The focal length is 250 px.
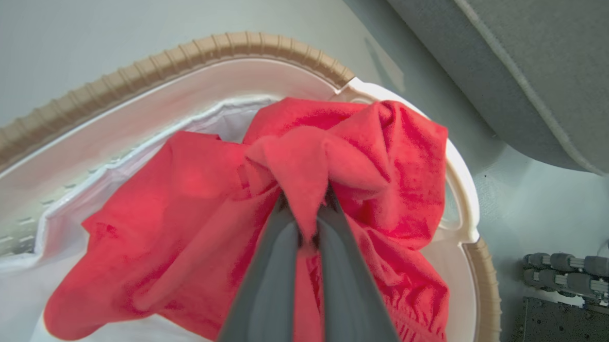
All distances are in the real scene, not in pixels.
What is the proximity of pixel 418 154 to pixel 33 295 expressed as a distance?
22.1 cm

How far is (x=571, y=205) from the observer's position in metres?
0.437

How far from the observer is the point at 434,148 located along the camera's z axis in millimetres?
125

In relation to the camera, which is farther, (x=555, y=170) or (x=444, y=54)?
(x=555, y=170)

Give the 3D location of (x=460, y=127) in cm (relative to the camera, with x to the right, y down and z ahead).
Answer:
(23.1, -6.5, 36.6)

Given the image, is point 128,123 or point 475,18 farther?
point 475,18

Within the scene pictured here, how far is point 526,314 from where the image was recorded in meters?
0.310

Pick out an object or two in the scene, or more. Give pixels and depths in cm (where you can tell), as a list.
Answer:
- clothing [176,215]
- basket [125,81]: 9.5 cm

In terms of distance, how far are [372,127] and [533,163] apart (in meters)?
0.469

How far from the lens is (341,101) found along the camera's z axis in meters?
0.139

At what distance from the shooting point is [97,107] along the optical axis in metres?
0.096

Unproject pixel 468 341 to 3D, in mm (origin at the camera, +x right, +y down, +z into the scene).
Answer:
(95, 99, 144)

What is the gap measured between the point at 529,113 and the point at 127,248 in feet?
1.265

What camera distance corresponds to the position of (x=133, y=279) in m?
0.126

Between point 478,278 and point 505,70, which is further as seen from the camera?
point 505,70

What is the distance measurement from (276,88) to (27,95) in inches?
9.07

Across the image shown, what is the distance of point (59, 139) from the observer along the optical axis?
0.094 meters

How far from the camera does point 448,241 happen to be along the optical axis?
0.499ft
